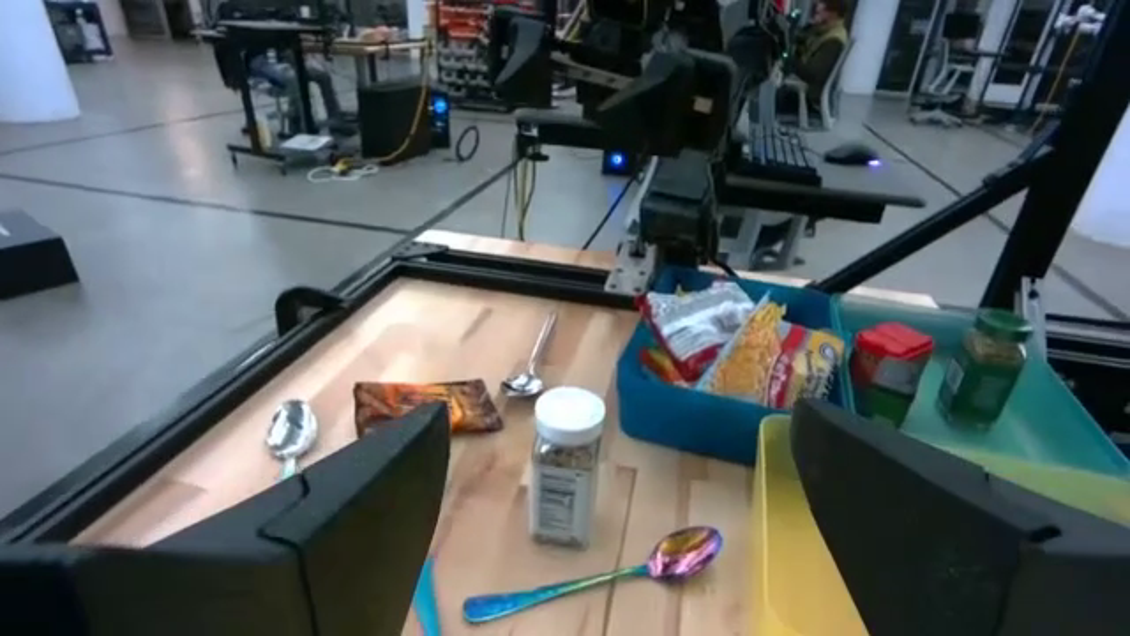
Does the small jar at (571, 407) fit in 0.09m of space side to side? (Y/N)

Y

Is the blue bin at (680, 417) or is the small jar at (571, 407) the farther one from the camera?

the blue bin

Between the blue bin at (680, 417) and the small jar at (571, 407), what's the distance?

approximately 0.146m

